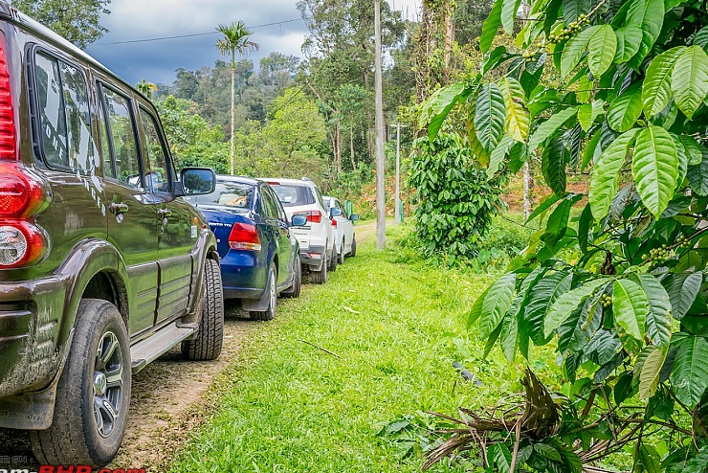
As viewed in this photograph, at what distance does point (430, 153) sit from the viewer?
1393 centimetres

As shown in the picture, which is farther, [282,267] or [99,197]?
[282,267]

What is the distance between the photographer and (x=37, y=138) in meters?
2.66

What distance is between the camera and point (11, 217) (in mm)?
2400

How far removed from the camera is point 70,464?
2921 mm

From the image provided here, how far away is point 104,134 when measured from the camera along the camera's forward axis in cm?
357

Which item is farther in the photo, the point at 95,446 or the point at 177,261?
the point at 177,261

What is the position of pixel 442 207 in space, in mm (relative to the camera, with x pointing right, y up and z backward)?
(2020, 667, -13968)

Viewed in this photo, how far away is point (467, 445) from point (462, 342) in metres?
3.05

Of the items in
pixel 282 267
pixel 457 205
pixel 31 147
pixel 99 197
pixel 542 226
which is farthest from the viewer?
pixel 457 205

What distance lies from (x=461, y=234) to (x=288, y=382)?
30.6 feet

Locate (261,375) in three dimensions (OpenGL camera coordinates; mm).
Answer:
(-780, -1176, -5160)

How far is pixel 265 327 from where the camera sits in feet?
23.8

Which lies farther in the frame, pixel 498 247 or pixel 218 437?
pixel 498 247

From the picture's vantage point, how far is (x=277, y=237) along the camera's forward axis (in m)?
7.99

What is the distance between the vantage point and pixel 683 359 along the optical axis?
156cm

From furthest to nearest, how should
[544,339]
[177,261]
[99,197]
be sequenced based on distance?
[177,261]
[99,197]
[544,339]

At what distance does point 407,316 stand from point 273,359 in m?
2.58

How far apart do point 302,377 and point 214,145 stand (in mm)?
39921

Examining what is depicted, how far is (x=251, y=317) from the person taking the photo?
7675mm

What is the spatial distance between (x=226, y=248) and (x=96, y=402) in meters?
3.87

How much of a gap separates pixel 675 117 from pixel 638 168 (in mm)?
295

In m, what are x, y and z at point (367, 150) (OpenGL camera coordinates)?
(1.30, 8.04, -57.41)
